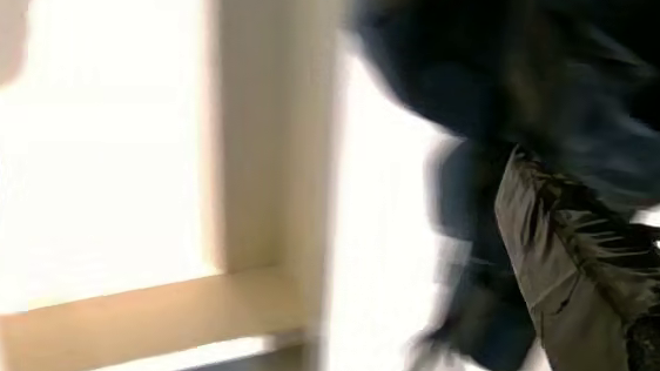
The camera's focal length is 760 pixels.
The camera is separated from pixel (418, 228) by 14.0 in.
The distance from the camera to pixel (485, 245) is 13.8 in.
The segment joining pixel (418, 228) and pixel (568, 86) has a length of 5.2 in.
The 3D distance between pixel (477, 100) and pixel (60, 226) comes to 9.6 in.
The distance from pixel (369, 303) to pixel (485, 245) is 2.3 in.
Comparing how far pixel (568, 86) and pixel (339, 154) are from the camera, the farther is pixel (339, 154).
